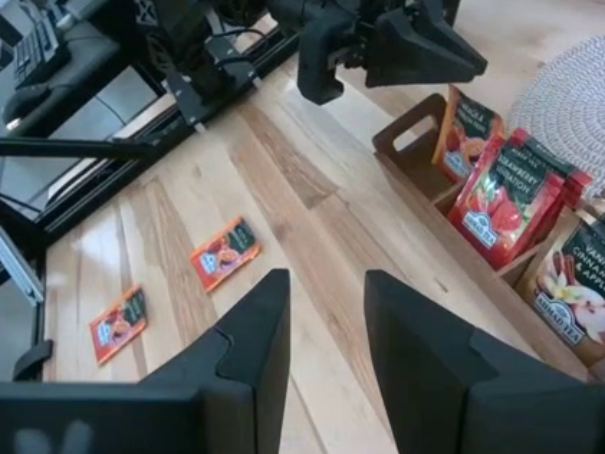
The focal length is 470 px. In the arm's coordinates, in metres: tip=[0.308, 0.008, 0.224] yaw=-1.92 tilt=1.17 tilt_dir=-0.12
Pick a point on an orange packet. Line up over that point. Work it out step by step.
Orange packet: pixel (219, 257)
Going straight down, the gripper lands: below the image
Offset right in the image ≈ -0.219 m
Offset up in the image ≈ 0.241 m
Image right, in the arm's axes = (cos(yaw), sin(yaw)) = (cos(-1.92), sin(-1.92)) = (-0.342, -0.940)
Image up, in the arm's axes = (-sin(yaw), cos(yaw)) = (0.940, -0.342)
Move = offset right * image right + offset up * image up = -0.219 * (-0.342, -0.940) + 0.241 * (0.940, -0.342) = (0.301, 0.123) m
Goal = tip + move = (0.308, 0.008) + (0.301, 0.123) = (0.609, 0.131) m
Distance to move = sqrt(0.301^2 + 0.123^2) = 0.325 m
Already lined up (within 0.02 m)? 0.325 >= 0.02, so no
